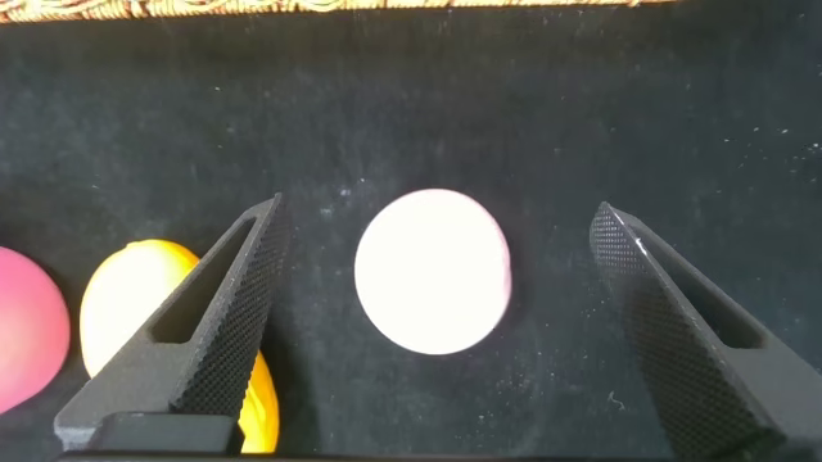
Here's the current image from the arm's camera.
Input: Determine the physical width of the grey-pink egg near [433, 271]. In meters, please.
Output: 0.062 m
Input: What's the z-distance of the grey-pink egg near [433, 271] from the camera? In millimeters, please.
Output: 159 mm
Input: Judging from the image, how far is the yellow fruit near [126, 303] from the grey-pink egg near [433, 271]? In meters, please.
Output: 0.117 m
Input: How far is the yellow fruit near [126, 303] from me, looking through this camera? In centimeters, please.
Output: 15.6 cm
